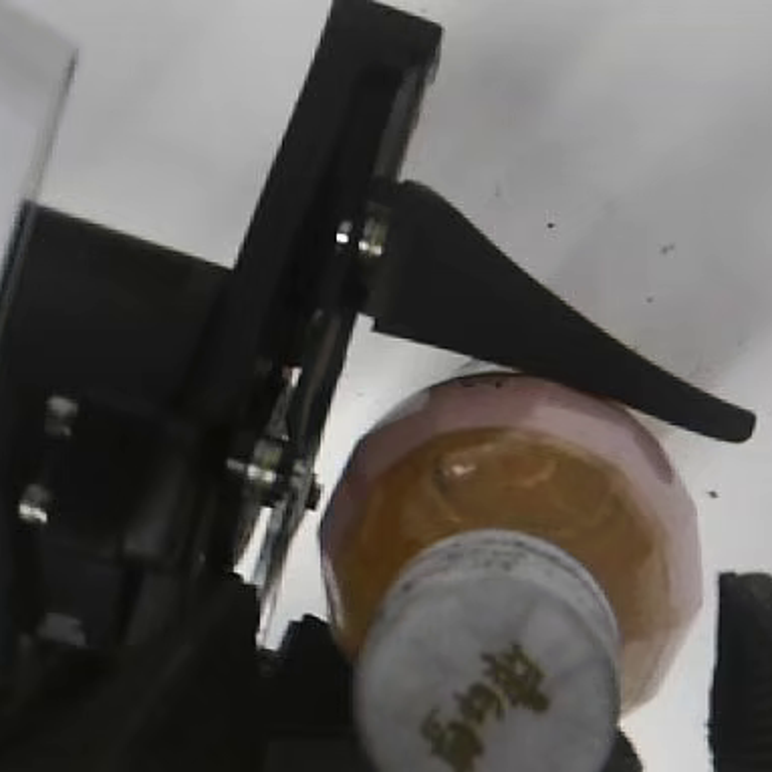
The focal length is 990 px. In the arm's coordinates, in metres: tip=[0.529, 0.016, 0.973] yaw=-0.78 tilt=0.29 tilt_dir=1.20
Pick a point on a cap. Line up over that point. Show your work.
Cap: at (484, 704)
Where the gripper would land: (491, 652)
Gap right in the picture ≈ 0.001 m
Gap up in the picture ≈ 0.001 m
Picture right, in the arm's axes = (cos(yaw), sin(yaw)) = (cos(-0.78), sin(-0.78)) = (0.711, -0.703)
Picture up, in the arm's axes = (-sin(yaw), cos(yaw)) = (0.703, 0.711)
Move = gap right × picture right + gap up × picture up = 0.001 × (0.711, -0.703) + 0.001 × (0.703, 0.711) = (0.001, 0.000) m
New position = tip + move = (0.529, 0.016) + (0.001, 0.000) = (0.530, 0.016) m
Distance to move = √(0.001² + 0.000²) = 0.001 m
Lined up before moving (within 0.02 m)? 0.001 < 0.02, so yes
